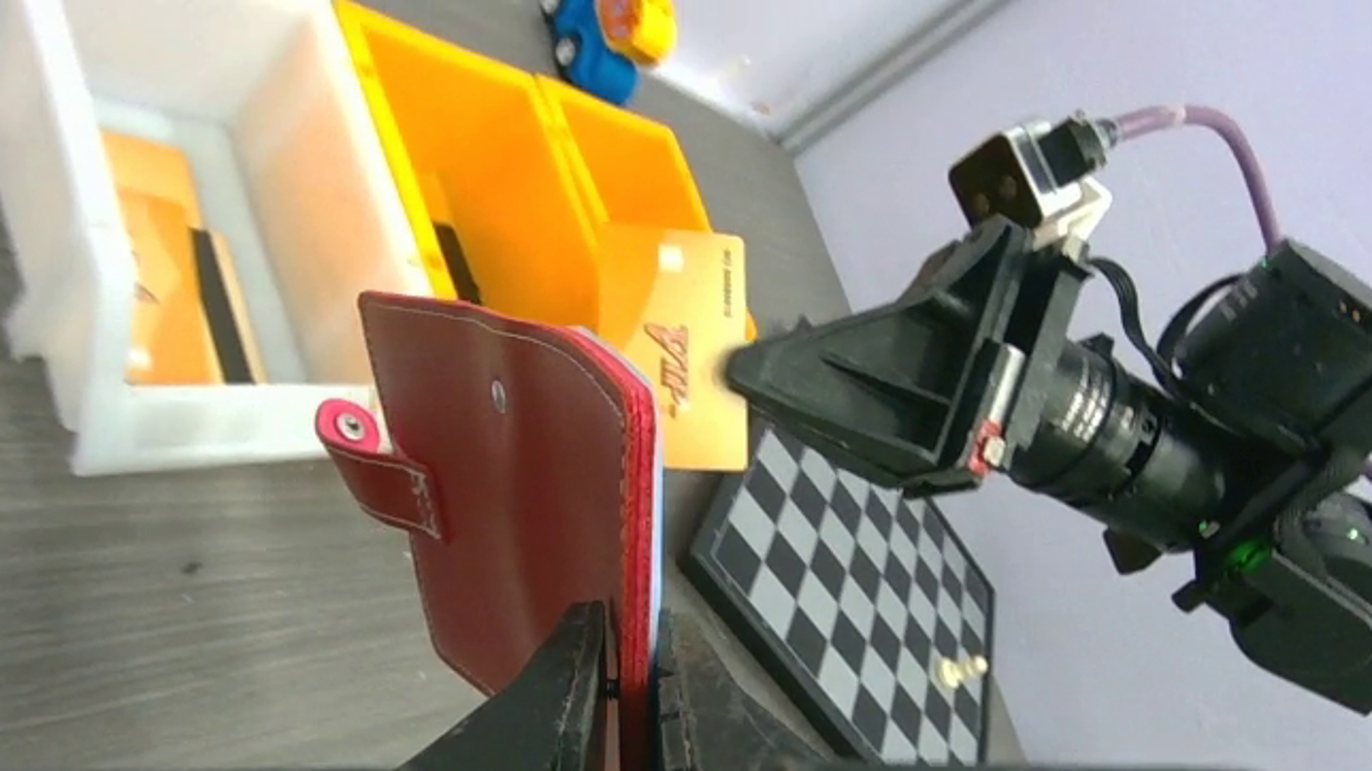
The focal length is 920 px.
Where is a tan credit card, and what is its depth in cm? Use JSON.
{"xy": [670, 271], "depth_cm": 31.6}
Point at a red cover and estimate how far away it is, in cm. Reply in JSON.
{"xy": [512, 473], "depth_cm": 16.4}
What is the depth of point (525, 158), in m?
0.464
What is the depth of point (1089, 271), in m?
0.320
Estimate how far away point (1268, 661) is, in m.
0.344
